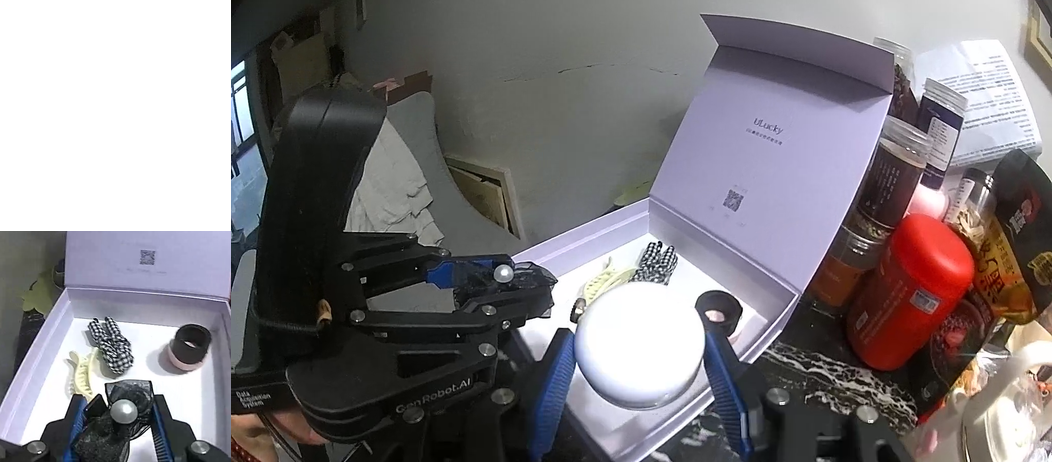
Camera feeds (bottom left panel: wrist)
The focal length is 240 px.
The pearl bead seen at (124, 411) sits 10 cm from the camera.
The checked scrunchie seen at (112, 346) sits 30 cm from the camera.
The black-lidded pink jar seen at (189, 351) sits 26 cm from the camera.
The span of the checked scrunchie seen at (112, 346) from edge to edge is 4 cm.
